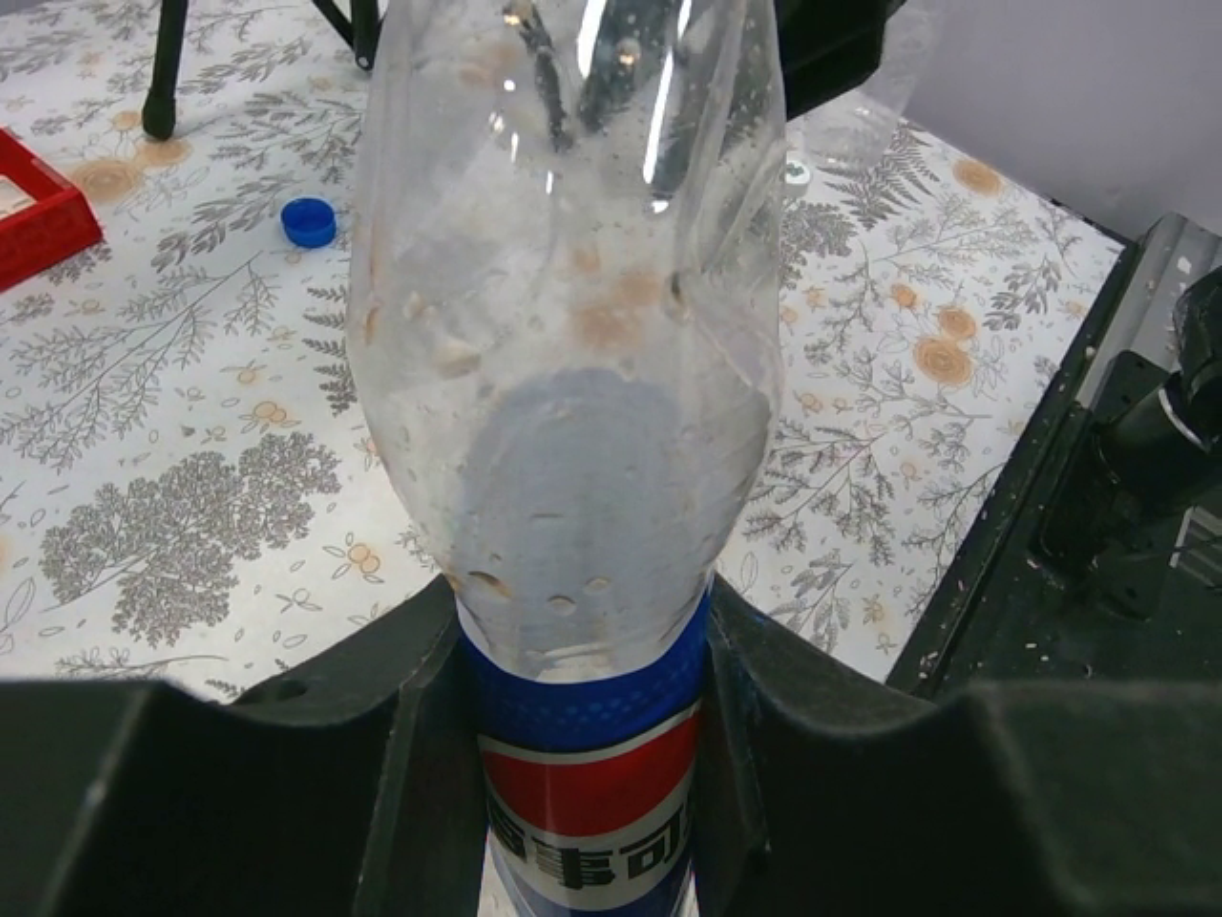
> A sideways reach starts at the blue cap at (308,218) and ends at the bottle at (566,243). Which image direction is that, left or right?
right
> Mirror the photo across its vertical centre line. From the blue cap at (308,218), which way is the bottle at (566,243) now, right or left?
left
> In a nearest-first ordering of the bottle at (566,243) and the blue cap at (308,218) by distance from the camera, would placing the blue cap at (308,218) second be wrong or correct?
correct
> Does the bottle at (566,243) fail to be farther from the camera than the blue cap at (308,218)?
yes
